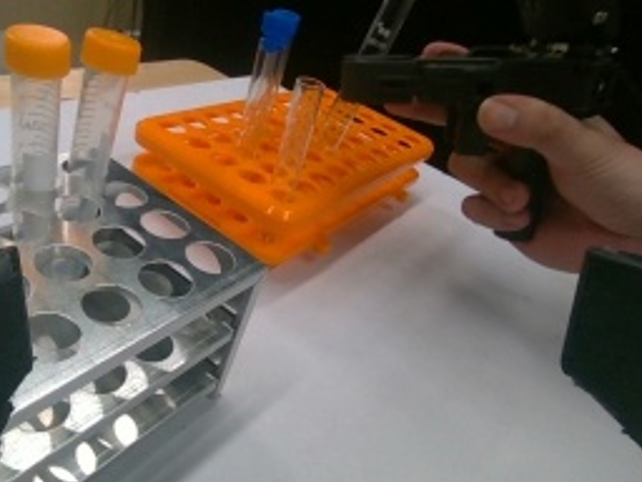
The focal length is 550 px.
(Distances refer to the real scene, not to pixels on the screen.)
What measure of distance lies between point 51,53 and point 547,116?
232mm

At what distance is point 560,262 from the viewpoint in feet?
1.170

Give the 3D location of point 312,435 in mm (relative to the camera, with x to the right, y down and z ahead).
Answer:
(-4, 87, 242)

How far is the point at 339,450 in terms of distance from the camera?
0.241m

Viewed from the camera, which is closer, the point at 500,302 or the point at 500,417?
the point at 500,417

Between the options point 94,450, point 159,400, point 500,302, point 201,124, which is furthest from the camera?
point 500,302

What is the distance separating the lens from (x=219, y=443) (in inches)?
8.65

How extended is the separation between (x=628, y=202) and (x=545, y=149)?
54mm

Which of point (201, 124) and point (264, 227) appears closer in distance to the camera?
point (264, 227)

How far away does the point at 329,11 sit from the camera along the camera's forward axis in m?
1.258

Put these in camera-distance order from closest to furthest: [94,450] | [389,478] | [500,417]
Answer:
[94,450] → [389,478] → [500,417]

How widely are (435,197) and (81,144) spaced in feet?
1.227

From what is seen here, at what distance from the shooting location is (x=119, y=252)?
0.188 m

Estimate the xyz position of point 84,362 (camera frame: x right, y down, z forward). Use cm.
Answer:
(-6.4, 3.3, 13.8)

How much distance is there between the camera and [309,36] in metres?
1.301

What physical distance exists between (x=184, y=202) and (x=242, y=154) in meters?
0.048

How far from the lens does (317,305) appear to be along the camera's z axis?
1.060 ft

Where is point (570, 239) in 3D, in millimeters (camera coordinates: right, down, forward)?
(145, 0, 345)

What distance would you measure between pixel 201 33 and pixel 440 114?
50.05 inches

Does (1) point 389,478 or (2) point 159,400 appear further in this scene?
(1) point 389,478

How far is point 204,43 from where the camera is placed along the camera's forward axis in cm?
146.8

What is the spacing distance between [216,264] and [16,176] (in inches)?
3.23

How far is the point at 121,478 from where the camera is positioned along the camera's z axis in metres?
0.190
